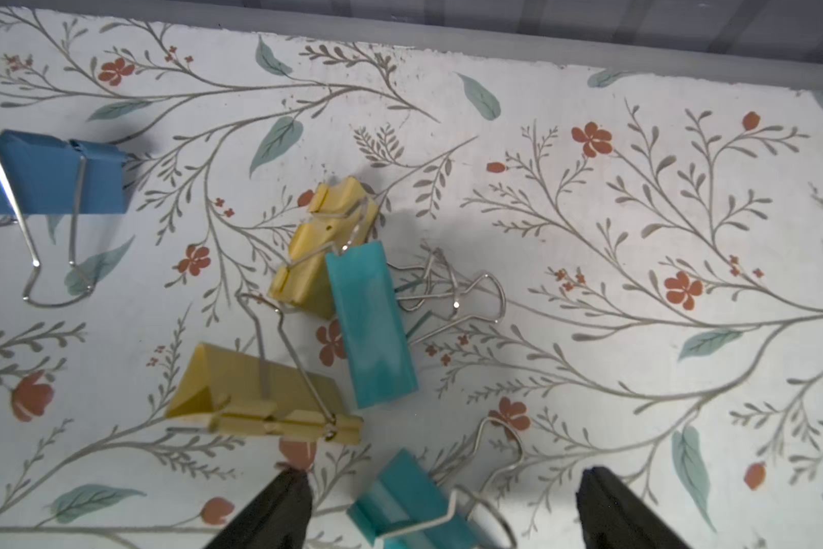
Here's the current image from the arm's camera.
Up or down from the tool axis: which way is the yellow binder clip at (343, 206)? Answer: Up.
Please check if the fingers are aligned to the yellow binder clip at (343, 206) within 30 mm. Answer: No.
